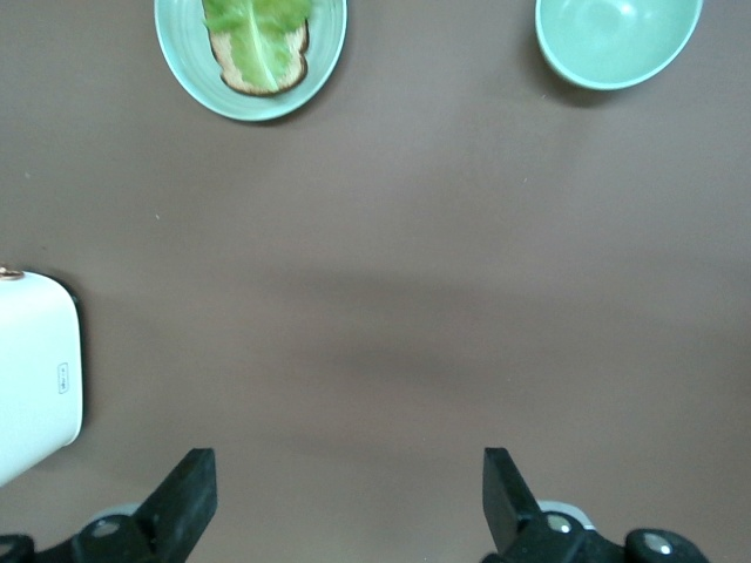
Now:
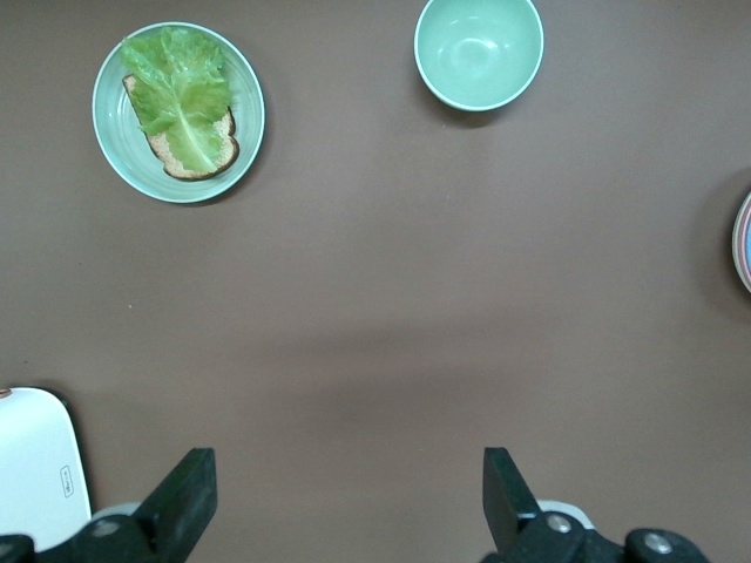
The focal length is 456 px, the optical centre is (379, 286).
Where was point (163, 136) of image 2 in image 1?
[227, 38]
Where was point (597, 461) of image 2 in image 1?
[605, 498]
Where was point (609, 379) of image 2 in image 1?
[645, 420]
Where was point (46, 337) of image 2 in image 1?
[67, 227]
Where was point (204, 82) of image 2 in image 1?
out of view
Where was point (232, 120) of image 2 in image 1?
[307, 35]
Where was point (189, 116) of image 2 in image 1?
[260, 20]
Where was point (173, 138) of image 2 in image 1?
[237, 43]
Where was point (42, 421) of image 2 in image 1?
[49, 313]
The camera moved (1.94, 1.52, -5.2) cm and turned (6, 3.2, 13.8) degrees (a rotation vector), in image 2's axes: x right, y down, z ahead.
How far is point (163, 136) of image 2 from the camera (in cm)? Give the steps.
Match in image 1: (227, 38)
Lens distortion: small
Without the rotation = (227, 38) rotated by (-6, -3.2, -13.8) degrees = (158, 136)
Shift in x = 158 - 163 = -5 px, too small to triangulate
Depth ~ 52.5 cm
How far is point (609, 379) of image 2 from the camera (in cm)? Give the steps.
Match in image 1: (645, 420)
Lens distortion: small
Without the rotation = (645, 420) rotated by (-6, -3.2, -13.8) degrees = (649, 403)
Shift in x = 649 - 609 = 40 px
Pixels from centre = 649 - 379 = 270 px
Depth = (focal length * move right - pixels from centre * move ahead) / shift = (456 * 1.94 - 270 * (-5.2)) / 40 = (884.64 - (-1404)) / 40 = 2288.64 / 40 = 57.2 cm
